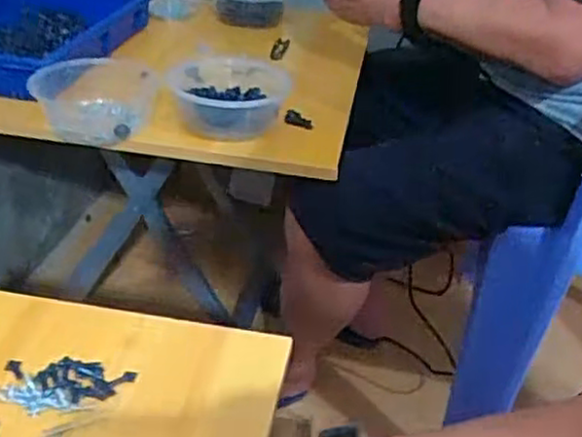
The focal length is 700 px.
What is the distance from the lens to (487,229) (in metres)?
0.83

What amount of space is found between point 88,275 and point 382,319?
53.8cm

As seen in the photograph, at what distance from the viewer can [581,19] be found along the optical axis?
66.2 centimetres

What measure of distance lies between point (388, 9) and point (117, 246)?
0.74 metres

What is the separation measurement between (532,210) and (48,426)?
0.57 meters

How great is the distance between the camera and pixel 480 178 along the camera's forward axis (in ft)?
2.60

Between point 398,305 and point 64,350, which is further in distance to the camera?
point 398,305

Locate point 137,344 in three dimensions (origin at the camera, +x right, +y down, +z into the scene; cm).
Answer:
(-10.8, 8.9, 50.7)

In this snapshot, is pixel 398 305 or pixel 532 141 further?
pixel 398 305

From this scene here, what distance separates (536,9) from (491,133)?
147mm

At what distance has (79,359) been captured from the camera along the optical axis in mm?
490

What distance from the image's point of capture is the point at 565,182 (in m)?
0.78

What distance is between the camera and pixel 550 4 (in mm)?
659

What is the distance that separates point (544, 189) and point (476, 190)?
75 millimetres

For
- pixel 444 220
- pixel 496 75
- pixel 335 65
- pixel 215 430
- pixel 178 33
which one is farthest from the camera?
pixel 178 33

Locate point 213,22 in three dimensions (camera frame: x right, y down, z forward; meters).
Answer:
(-0.120, -0.306, 1.091)

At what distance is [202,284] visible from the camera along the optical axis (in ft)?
3.65

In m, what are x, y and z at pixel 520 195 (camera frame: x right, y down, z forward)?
(0.263, -0.027, 0.792)

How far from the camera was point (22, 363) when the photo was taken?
48.6cm

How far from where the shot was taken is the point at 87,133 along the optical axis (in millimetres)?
759

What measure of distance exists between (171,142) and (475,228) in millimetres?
365

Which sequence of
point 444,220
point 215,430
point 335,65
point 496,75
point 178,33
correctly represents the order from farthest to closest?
point 178,33 > point 335,65 > point 444,220 > point 496,75 > point 215,430
